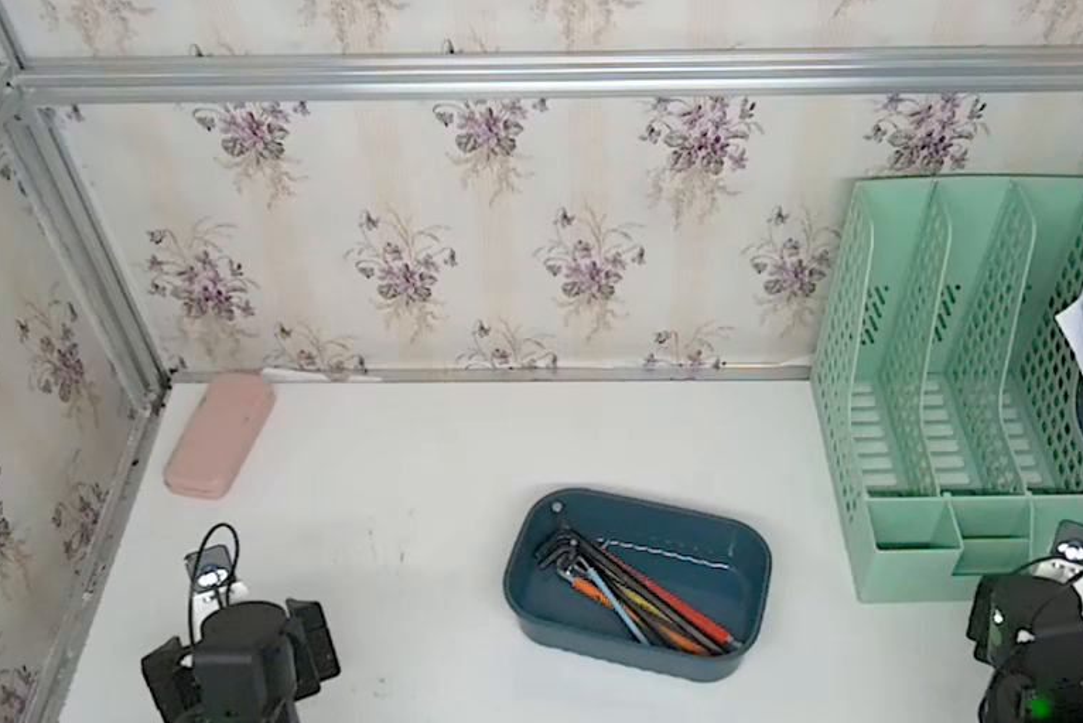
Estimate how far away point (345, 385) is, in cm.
125.9
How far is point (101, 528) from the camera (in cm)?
115.0
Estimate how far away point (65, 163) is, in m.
1.028
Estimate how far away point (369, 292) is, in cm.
118.4
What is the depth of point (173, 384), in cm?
124.4
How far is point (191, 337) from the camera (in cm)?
122.8
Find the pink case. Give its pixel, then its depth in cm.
(231, 413), 115.7 cm
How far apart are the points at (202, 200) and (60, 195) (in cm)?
13.4
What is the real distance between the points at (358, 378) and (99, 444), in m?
0.298
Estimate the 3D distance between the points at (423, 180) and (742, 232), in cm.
34.9
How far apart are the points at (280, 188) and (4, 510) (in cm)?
41.7
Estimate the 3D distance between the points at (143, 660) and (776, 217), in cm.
76.3
